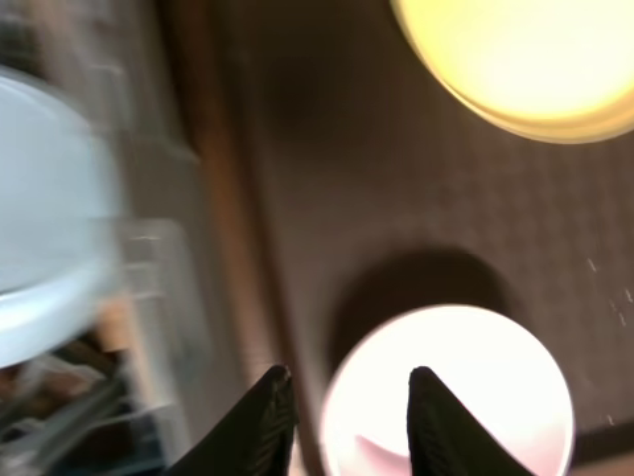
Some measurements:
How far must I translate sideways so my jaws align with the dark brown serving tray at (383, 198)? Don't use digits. Two centimetres to the right.
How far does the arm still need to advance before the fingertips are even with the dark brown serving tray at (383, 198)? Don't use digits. Sixteen centimetres.
